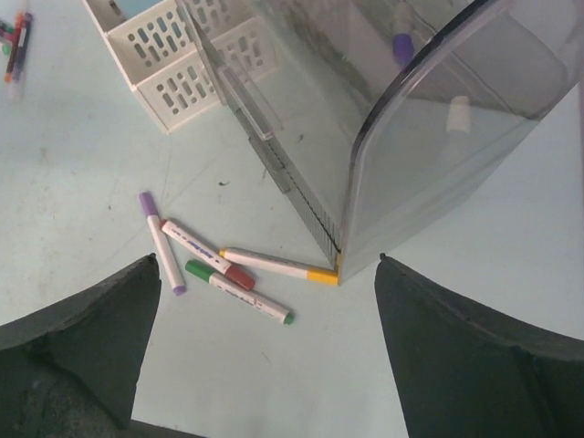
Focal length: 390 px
Question: Calculate the distance from pixel x=516, y=286 to the desk at pixel x=63, y=210. Use centimeters. Answer in a sentence.
Answer: A string stretched from pixel x=516, y=286 to the desk at pixel x=63, y=210 would measure 48.4 cm.

Question: How far is pixel x=493, y=311 away from pixel x=167, y=294, in centimeters? Answer in a sentence.
Answer: The estimated distance from pixel x=167, y=294 to pixel x=493, y=311 is 35.9 cm.

Question: How far away from the viewer does the desk at pixel x=63, y=210 sit, in centimeters? Answer in a sentence.
Answer: The z-distance from the camera to the desk at pixel x=63, y=210 is 44.3 cm.

Question: How much greater is the camera distance to pixel x=175, y=82 than to pixel x=493, y=311, in centimeters? Answer in a sentence.
Answer: Relative to the camera, pixel x=175, y=82 is deeper than pixel x=493, y=311 by 30.7 cm.

Question: If you stretched a string from pixel x=509, y=298 straight to pixel x=169, y=235, how long would it be, in centimeters? Answer in a sentence.
Answer: The 3D distance between pixel x=509, y=298 and pixel x=169, y=235 comes to 34.1 cm.

Question: I'd like to know which is nearer the camera: pixel x=188, y=160 or pixel x=509, y=298. Answer in a sentence.
Answer: Comparing pixel x=188, y=160 with pixel x=509, y=298, the nearer to the camera is pixel x=509, y=298.

Question: How far back from the lens is pixel x=167, y=294, in centimeters? Answer in a sentence.
Answer: The image puts pixel x=167, y=294 at a depth of 40.2 cm.

